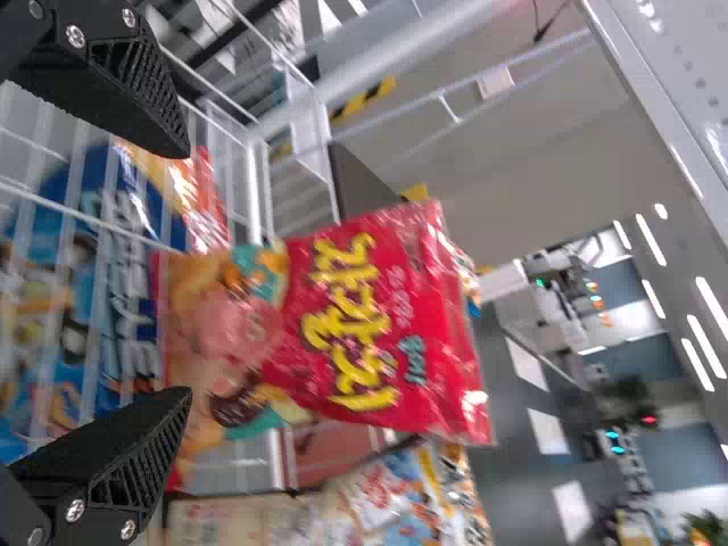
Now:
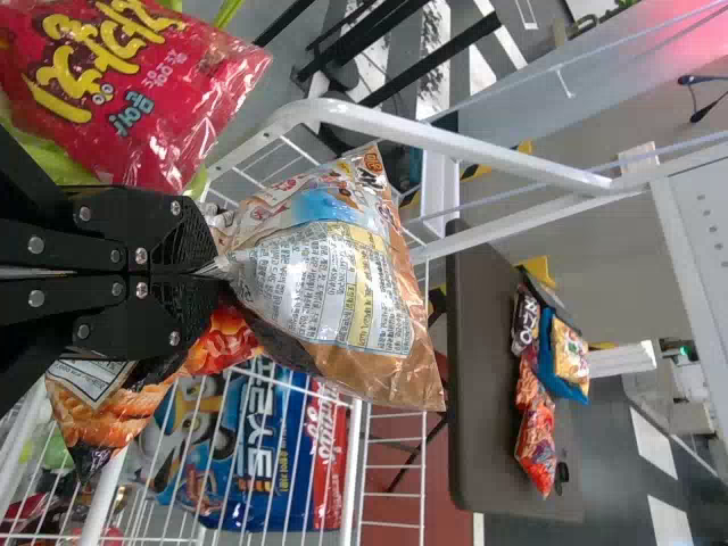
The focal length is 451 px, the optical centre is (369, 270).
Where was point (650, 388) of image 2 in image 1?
[518, 317]
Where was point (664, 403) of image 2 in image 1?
[531, 328]
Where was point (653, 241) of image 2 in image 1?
[517, 154]
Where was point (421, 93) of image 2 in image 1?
[275, 44]
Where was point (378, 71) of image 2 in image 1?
[224, 16]
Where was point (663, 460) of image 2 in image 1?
[536, 377]
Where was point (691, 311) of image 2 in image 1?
[622, 54]
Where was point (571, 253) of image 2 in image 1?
[446, 176]
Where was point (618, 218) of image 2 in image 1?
[484, 137]
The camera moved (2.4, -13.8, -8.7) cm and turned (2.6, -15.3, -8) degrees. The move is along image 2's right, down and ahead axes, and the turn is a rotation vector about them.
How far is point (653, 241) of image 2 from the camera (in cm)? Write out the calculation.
In image 1: (517, 154)
Lens distortion: small
With the camera's turn undone = (517, 154) rotated by (-2.6, 15.3, 8) degrees = (681, 194)
Shift in y = 194 - 241 = -47 px
Pixels from centre = 194 - 270 = -76 px
Depth = (focal length * move down - pixels from centre * move ahead) / shift = (451 * (-13.8) - (-76) * (-8.7)) / (-47) = (-6223.8 - 661.2) / (-47) = -6885 / (-47) = 146.5 cm
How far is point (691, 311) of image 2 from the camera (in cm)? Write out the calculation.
In image 1: (622, 54)
Lens distortion: small
With the camera's turn undone = (622, 54) rotated by (-2.6, 15.3, 8) degrees = (840, 86)
Shift in y = 86 - 311 = -225 px
Pixels from centre = 86 - 270 = -184 px
Depth = (focal length * move down - pixels from centre * move ahead) / shift = (451 * (-13.8) - (-184) * (-8.7)) / (-225) = (-6223.8 - 1600.8) / (-225) = -7824.6 / (-225) = 34.8 cm
